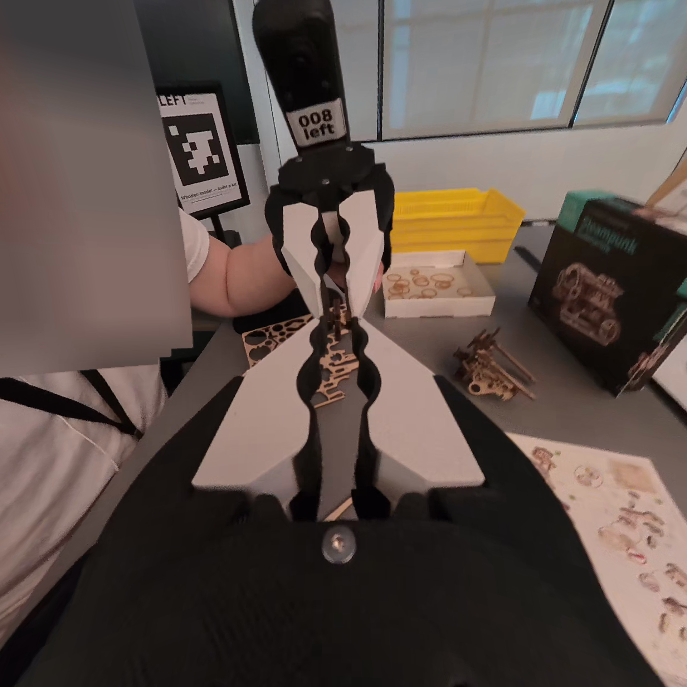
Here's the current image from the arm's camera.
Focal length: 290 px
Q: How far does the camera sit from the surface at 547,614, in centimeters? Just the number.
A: 4.3
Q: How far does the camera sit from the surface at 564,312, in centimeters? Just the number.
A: 38.7
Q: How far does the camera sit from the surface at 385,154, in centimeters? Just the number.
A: 254.0
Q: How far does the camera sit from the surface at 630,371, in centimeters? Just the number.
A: 29.8
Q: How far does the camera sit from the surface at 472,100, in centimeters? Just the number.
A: 233.6
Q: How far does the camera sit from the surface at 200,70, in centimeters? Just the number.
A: 113.4
